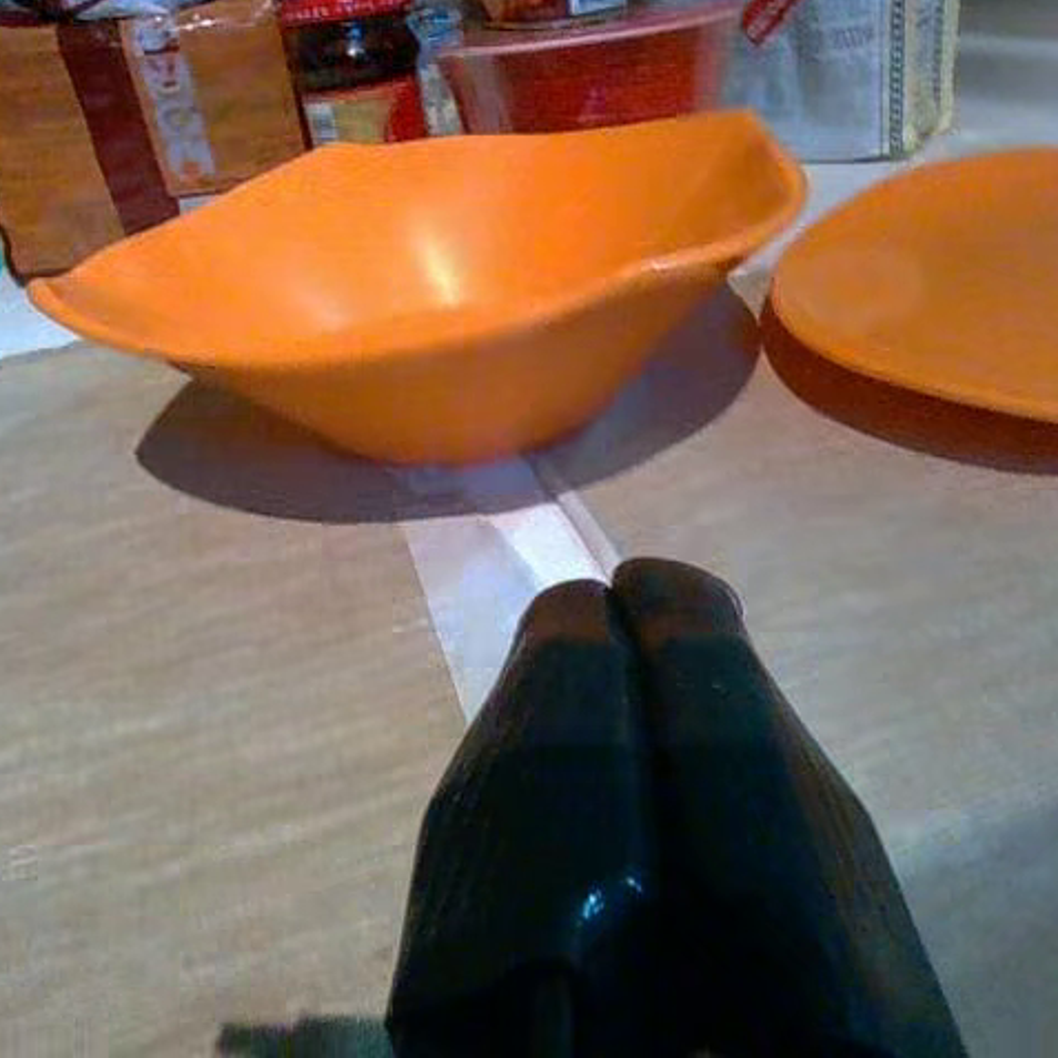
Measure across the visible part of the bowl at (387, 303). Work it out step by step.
True size ≈ 13.4 cm
Opposite edges: (77, 330), (724, 275)
Size in pixels = √((724 − 77)² + (330 − 275)²) = 649 px
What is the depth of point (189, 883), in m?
0.131
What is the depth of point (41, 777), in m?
0.153
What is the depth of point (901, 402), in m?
0.223
